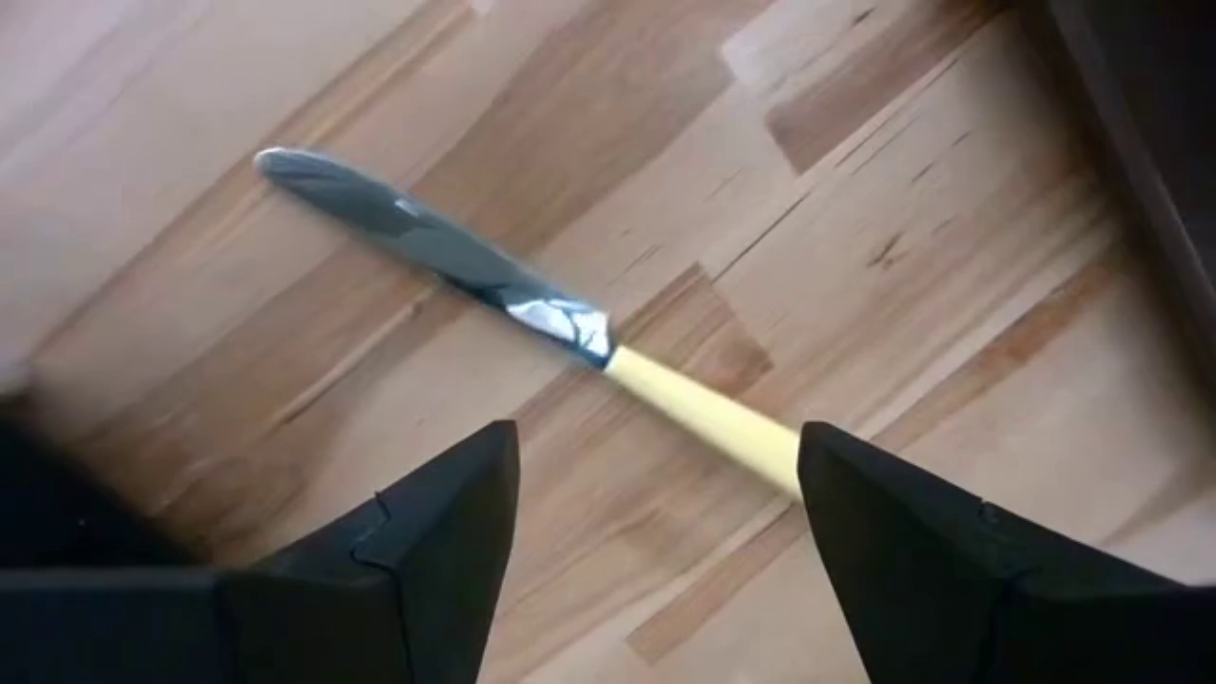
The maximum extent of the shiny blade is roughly 107mm.
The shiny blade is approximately 15mm in width.
